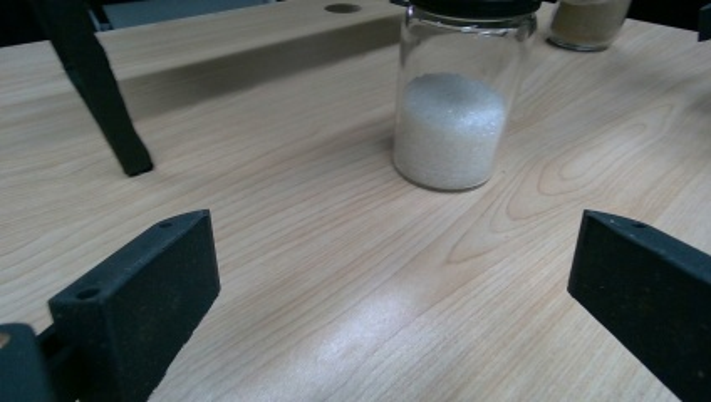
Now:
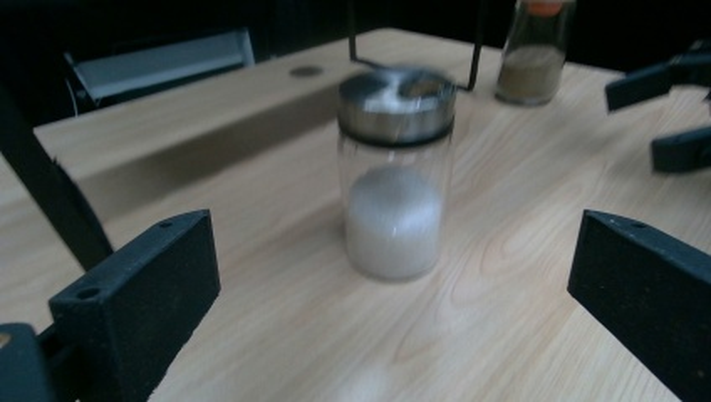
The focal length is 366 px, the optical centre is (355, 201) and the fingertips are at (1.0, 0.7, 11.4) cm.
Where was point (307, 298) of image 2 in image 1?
[350, 200]
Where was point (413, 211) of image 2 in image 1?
[475, 113]
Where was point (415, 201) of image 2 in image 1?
[477, 104]
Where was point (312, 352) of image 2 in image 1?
[357, 248]
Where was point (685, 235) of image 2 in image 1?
out of view
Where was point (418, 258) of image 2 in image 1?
[473, 168]
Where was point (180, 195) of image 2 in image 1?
[211, 103]
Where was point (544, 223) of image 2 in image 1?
[606, 153]
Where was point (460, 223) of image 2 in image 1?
[513, 147]
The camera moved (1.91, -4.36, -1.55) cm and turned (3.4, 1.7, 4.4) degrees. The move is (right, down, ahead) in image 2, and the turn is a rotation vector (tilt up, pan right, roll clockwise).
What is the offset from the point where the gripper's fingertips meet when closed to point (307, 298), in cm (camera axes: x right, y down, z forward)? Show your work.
Same point in image 1: (350, 200)
Lens distortion: small
Without the rotation = (350, 200) rotated by (-3.4, -1.7, -4.4) degrees = (340, 223)
Shift in y = 223 - 298 = -75 px
Pixels from centre = 223 - 201 = 22 px
Depth = (focal length * move down - pixels from centre * move ahead) / shift = (366 * (-4.36) - 22 * (-1.55)) / (-75) = (-1595.76 - (-34.1)) / (-75) = -1561.66 / (-75) = 20.8 cm
Right of the camera = (x - centre x) * depth / focal length = (307 - 355) * 20.8 / 366 = -2.7 cm
Down from the camera = (y - centre y) * depth / focal length = (298 - 201) * 20.8 / 366 = 5.5 cm
From the fingertips = (right, down, depth) - fingertips = (-2.7, 5.5, 20.8) - (1.0, 0.7, 11.4) = (-3.7, 4.8, 9.4) cm
Is that point where the fingertips would close? no
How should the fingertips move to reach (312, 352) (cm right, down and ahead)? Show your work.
Same point in image 1: (357, 248)
Lens distortion: small
Without the rotation = (357, 248) rotated by (-3.4, -1.7, -4.4) degrees = (351, 270)
Shift in y = 270 - 352 = -82 px
Pixels from centre = 270 - 201 = 69 px
Depth = (focal length * move down - pixels from centre * move ahead) / shift = (366 * (-4.36) - 69 * (-1.55)) / (-82) = (-1595.76 - (-106.95)) / (-82) = -1488.81 / (-82) = 18.2 cm
Right of the camera = (x - centre x) * depth / focal length = (312 - 355) * 18.2 / 366 = -2.1 cm
Down from the camera = (y - centre y) * depth / focal length = (352 - 201) * 18.2 / 366 = 7.5 cm
From the fingertips = (right, down, depth) - fingertips = (-2.1, 7.5, 18.2) - (1.0, 0.7, 11.4) = (-3.1, 6.8, 6.8) cm
Is that point where the fingertips would close? no
